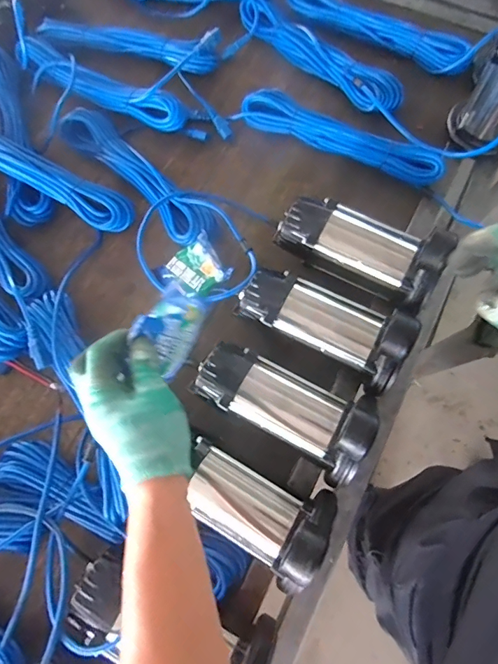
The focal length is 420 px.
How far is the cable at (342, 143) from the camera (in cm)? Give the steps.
Opposite edges: (243, 102), (444, 174)
Physical span ~ 37.2 cm
Apparent span = sqrt((444 - 243)**2 + (174 - 102)**2) = 214 px
Distance = focal length * physical span / apparent span = 420 * 37.2 / 214 = 73.0 cm
